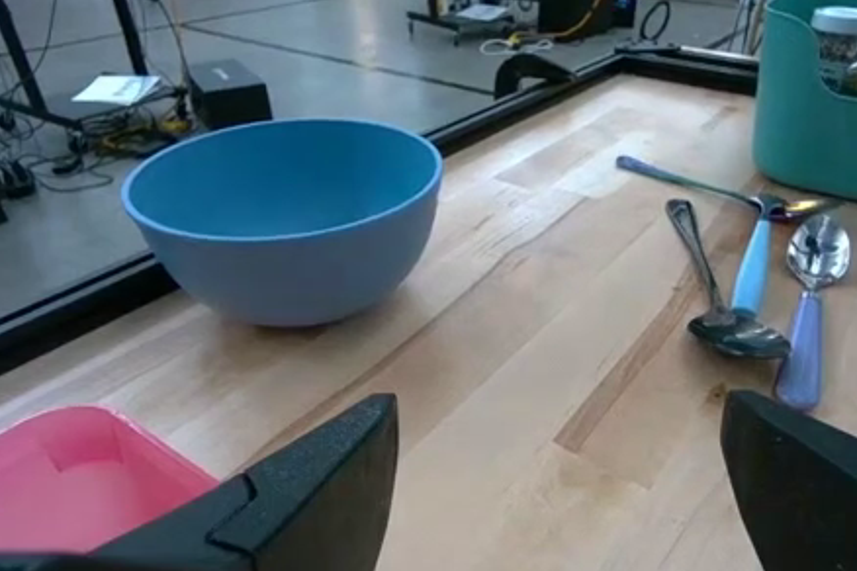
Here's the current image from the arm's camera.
Where would you grab the blue bowl seen at <280, 206>, its left or right side, to pull it in toward the middle of the image?
Answer:
Right
Drag the blue bowl seen at <280, 206> horizontally toward the nearest side edge of the frame. Which of its sides is at the front, right or left?
Answer:
Left
